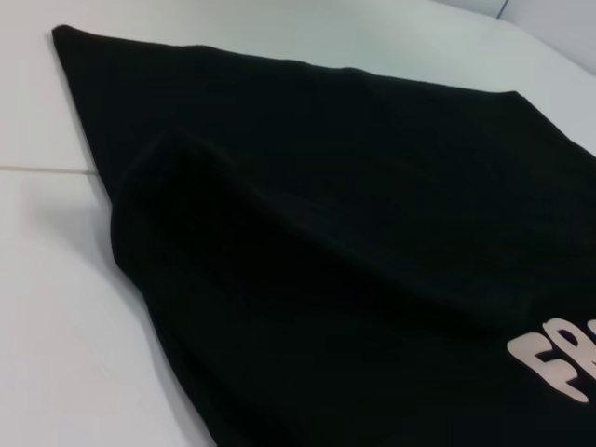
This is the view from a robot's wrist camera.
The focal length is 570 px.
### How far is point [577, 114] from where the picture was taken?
roughly 68 centimetres

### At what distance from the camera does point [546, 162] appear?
roughly 50 centimetres

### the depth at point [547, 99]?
roughly 68 centimetres

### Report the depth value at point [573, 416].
roughly 26 centimetres

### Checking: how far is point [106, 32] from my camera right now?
roughly 43 centimetres

